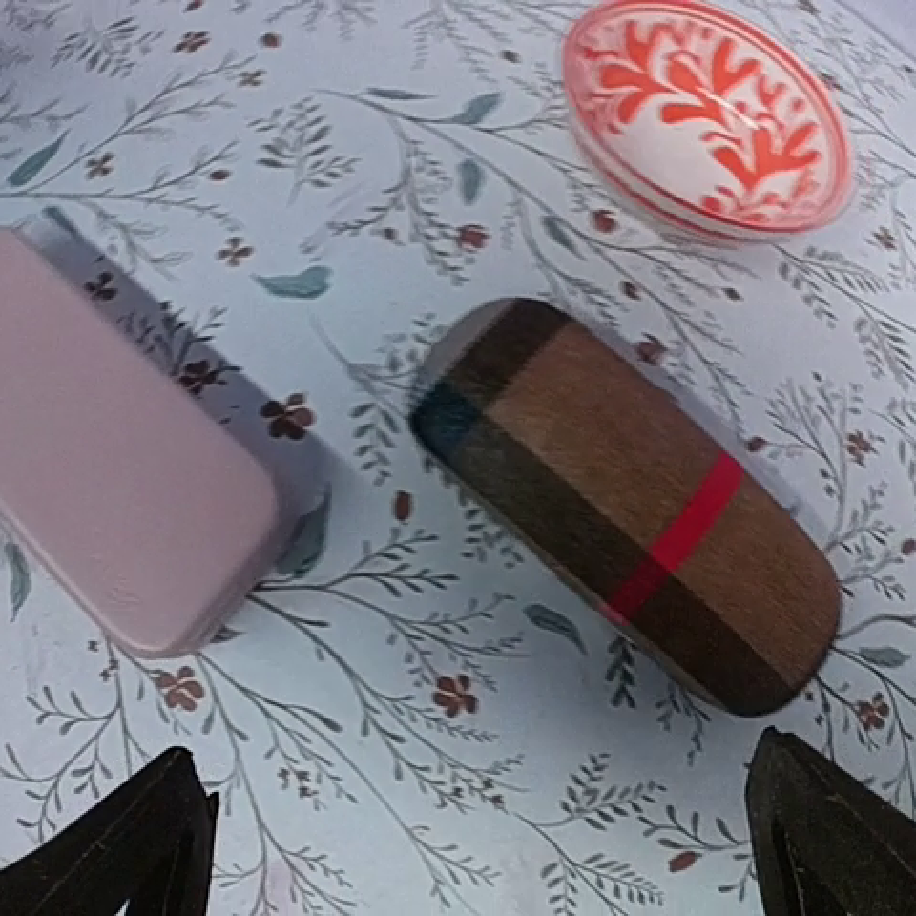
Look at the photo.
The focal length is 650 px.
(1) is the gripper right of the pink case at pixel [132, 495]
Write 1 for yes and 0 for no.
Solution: 1
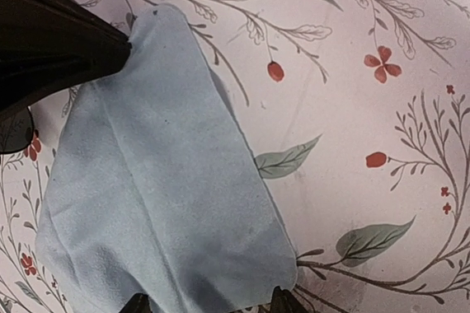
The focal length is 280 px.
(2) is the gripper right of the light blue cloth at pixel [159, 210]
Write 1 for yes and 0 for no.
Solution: 1
